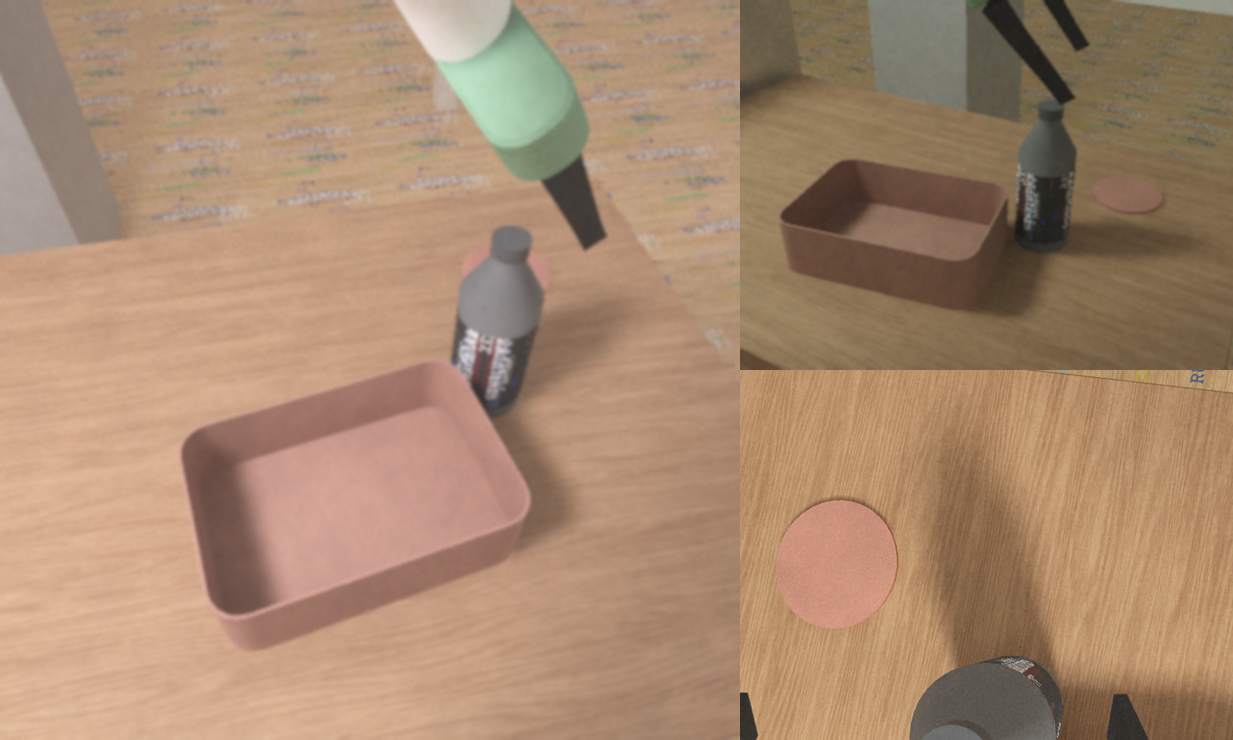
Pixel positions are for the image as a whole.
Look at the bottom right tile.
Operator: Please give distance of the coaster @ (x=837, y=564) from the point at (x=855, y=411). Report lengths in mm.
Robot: Approx. 121 millimeters.
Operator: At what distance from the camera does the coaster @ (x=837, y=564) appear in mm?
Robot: Approx. 407 millimeters.
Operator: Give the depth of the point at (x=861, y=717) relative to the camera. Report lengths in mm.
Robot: Approx. 391 millimeters.
